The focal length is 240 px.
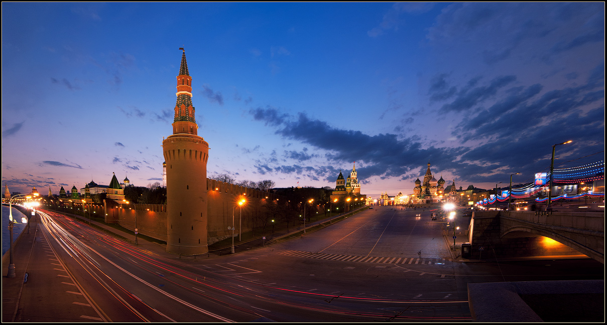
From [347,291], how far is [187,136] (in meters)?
32.5

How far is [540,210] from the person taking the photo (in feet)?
90.1

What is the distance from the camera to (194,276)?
25.2 meters

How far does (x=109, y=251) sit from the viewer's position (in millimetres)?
39438

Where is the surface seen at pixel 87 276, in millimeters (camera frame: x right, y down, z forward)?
(-22301, 11747, 25266)

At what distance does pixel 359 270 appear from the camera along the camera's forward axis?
27859 mm

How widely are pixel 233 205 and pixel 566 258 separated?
5608cm

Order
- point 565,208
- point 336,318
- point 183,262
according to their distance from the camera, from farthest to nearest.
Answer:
1. point 565,208
2. point 183,262
3. point 336,318

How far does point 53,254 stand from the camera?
119ft

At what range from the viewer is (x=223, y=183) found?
165ft

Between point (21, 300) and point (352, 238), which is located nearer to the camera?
point (21, 300)

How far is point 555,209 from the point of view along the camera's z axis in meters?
36.6

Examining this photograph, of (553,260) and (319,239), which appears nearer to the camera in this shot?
(553,260)

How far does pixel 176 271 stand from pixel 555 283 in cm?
3144

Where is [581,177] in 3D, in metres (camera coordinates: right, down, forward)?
(45.63, 2.51, 40.12)

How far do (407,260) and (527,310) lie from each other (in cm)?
2590

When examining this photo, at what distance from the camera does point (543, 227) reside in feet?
75.6

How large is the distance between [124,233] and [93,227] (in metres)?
18.1

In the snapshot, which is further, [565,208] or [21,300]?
[565,208]

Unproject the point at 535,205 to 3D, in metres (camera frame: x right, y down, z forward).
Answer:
(32.39, 5.99, 34.16)

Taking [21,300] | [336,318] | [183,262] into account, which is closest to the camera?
[336,318]

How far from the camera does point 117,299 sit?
62.8 ft

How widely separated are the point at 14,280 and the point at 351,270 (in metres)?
33.3
